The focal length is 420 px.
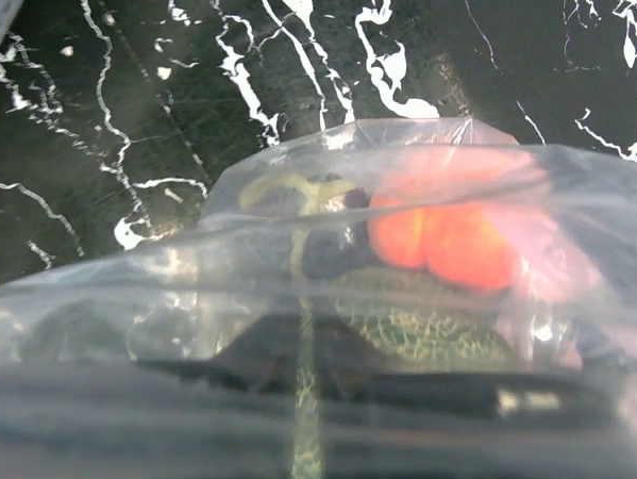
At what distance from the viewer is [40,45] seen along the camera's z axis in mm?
209

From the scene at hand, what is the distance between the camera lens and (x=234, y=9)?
21.5 centimetres

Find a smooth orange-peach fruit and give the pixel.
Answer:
(450, 242)

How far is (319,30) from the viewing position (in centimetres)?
22.2

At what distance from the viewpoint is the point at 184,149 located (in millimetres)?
227

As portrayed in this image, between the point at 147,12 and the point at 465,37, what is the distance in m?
0.171

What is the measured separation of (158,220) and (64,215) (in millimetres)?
52

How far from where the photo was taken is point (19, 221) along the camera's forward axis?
226 mm

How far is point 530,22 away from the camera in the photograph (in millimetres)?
232

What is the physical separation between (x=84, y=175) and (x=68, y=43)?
0.221 feet

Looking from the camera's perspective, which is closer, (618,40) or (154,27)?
(154,27)

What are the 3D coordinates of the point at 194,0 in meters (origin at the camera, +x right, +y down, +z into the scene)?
(-0.064, -0.123, 0.212)

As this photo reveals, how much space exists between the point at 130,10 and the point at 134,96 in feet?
0.139

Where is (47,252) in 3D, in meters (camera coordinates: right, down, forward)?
(-0.154, 0.008, 0.232)

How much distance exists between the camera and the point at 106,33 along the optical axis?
8.32 inches

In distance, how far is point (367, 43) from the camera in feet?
0.739
